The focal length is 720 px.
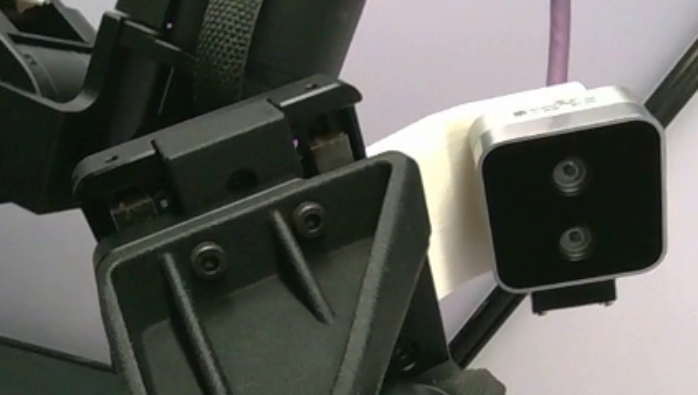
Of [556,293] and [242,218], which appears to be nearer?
[242,218]

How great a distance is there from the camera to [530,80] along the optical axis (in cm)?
80.9

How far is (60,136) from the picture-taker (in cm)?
21.7

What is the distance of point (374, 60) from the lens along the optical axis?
0.735 meters

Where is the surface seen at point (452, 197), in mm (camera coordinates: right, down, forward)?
(25, 0, 175)

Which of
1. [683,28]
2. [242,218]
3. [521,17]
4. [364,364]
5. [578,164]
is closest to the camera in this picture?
[364,364]

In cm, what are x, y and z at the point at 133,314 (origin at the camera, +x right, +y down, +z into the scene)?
(-3.9, 2.1, 12.8)

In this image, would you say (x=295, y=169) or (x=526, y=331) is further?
(x=526, y=331)

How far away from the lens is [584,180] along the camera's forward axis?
6.64 inches

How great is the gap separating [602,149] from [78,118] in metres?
0.150

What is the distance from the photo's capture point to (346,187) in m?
0.144

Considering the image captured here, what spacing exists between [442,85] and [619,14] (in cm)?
22.8

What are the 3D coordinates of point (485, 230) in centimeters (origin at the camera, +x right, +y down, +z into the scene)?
(3.4, 0.8, 17.8)

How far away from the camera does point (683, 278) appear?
0.785 meters

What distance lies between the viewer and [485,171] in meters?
0.168

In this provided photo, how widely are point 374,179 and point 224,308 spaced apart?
0.040 m

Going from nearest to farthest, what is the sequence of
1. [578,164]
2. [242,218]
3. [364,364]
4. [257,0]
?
[364,364]
[242,218]
[578,164]
[257,0]

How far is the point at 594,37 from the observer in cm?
82.4

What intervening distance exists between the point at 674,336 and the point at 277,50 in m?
0.697

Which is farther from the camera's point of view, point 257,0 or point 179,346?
point 257,0

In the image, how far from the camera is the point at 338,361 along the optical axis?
115 mm

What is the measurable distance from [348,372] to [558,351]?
81.9cm

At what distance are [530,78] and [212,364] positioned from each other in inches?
29.23
